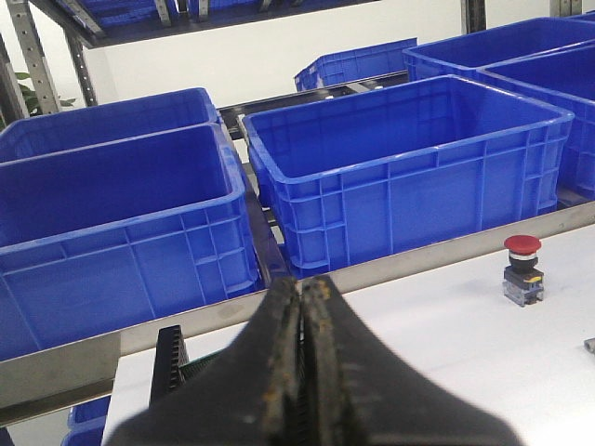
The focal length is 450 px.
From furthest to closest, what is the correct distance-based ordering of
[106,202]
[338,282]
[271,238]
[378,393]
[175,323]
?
1. [106,202]
2. [271,238]
3. [338,282]
4. [175,323]
5. [378,393]

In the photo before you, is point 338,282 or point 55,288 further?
point 338,282

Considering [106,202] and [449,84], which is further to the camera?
[449,84]

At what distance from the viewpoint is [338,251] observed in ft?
2.053

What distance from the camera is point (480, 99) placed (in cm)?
82.0

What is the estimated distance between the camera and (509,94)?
744mm

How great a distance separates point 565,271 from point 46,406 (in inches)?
27.42

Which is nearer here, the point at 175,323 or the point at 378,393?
the point at 378,393

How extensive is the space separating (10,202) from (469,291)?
745mm

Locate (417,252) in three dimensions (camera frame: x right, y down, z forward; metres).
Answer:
(0.170, 0.071, 0.648)

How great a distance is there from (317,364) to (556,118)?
0.654 m

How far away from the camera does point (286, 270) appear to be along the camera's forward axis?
2.106ft

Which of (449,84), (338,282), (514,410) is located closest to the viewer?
(514,410)

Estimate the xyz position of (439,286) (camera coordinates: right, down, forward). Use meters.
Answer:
(0.189, 0.113, 0.613)

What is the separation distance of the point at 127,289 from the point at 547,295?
511mm

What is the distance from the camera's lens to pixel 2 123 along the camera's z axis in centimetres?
119.8

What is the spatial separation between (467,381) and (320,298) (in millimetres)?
409

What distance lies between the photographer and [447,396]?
6.5 centimetres

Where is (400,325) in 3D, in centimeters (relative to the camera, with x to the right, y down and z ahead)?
(12.2, 14.8, 54.9)

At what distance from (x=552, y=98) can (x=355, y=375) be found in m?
0.782

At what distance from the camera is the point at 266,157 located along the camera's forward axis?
641mm

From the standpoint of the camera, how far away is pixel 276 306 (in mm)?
105

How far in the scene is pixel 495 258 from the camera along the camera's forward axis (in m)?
0.655
